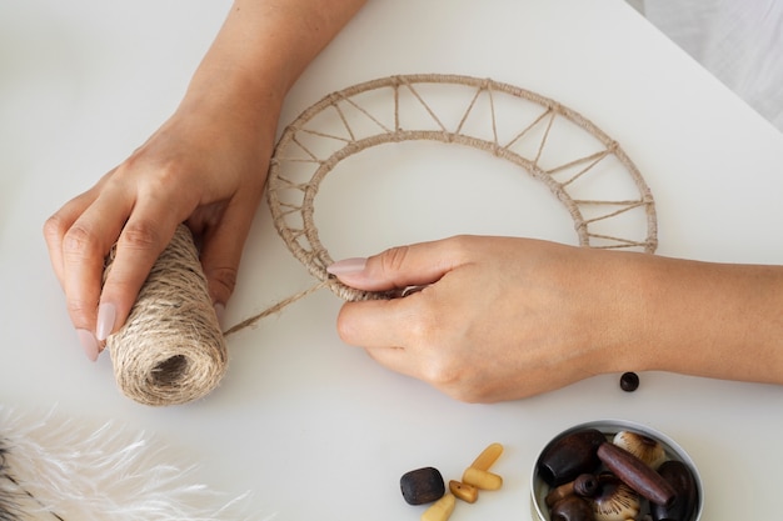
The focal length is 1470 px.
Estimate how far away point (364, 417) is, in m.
0.758
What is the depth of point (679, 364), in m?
0.756
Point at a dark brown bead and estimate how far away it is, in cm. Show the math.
Location: (637, 474)
Edge pixels: (598, 447), (672, 501)
Size in the image = sqrt((672 - 598)^2 + (501 - 447)^2) = 92 px
True size ≈ 4.3 cm
Depth = focal length * true size / size in the image = 1470 * 4.3 / 92 = 68.7 cm
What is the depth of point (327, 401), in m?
0.762
